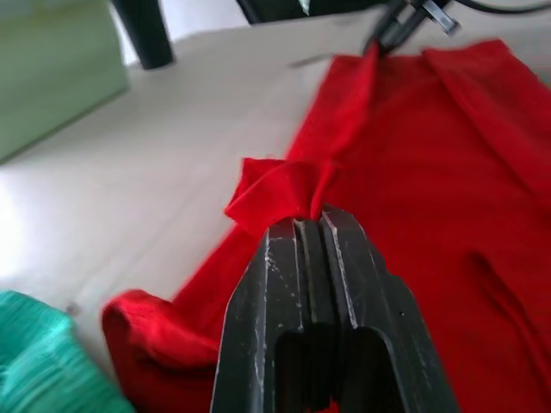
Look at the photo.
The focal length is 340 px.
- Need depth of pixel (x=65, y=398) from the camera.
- 0.109 metres
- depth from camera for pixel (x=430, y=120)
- 0.230 metres
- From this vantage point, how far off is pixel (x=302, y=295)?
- 0.060 metres
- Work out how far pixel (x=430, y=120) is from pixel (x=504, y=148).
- 0.054 metres
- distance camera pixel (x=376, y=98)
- 0.264 metres
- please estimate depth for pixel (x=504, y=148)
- 0.190 metres
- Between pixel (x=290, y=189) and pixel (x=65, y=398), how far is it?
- 0.100 metres
